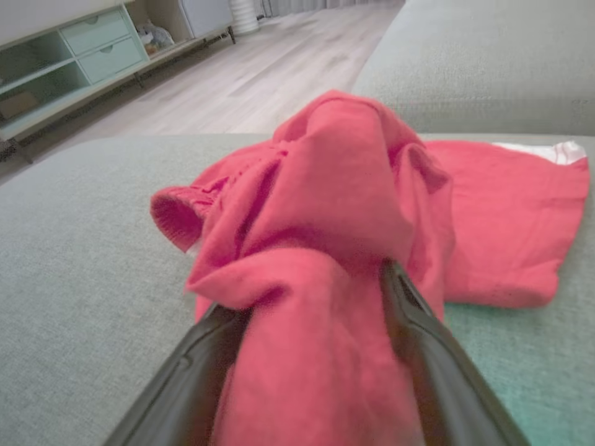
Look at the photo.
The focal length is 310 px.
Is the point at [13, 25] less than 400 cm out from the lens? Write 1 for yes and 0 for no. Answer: 1
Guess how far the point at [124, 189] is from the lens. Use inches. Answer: 11.4 in
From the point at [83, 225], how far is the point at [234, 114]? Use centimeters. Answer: 133.3 cm
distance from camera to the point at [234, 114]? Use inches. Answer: 58.4 in
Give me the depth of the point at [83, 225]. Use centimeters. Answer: 25.5 cm
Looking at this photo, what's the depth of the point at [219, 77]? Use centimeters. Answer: 204.6 cm
